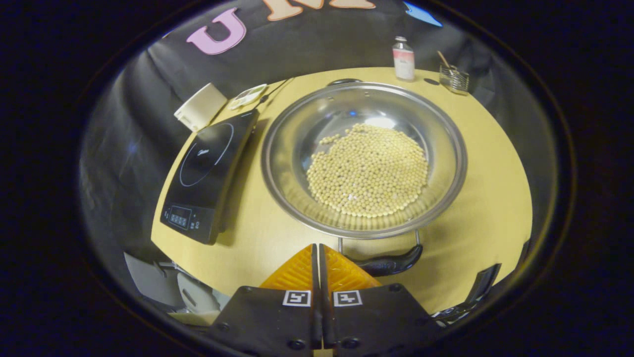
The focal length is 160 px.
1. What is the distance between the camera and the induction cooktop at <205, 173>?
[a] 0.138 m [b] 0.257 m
b
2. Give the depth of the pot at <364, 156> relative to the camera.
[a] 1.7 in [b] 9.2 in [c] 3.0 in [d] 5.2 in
b
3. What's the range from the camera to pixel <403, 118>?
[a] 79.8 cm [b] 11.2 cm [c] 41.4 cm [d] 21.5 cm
d
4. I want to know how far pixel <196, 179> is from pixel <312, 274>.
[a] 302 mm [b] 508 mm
a
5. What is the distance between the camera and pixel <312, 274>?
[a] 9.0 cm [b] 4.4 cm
a
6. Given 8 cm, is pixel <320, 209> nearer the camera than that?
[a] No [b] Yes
a
